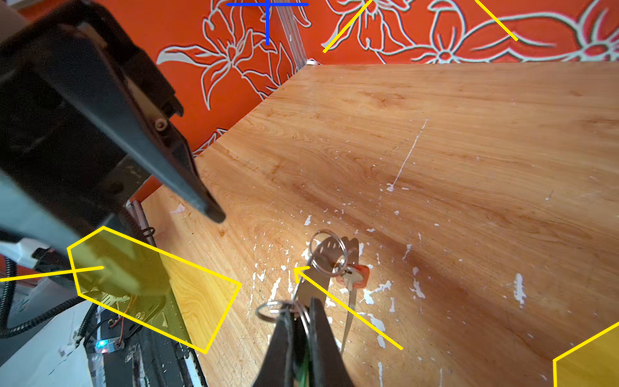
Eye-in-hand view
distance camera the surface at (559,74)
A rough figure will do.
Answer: 36 cm
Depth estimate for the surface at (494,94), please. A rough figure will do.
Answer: 39 cm
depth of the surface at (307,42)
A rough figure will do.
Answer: 79 cm
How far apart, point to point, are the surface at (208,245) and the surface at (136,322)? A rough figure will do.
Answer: 15 cm
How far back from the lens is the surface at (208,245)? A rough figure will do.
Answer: 41 cm
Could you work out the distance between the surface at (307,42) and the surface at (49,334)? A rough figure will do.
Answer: 98 cm
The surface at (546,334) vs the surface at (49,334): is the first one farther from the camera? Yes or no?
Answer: No
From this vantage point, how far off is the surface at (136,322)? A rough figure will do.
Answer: 35 cm
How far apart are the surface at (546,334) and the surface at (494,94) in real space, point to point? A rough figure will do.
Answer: 37 cm
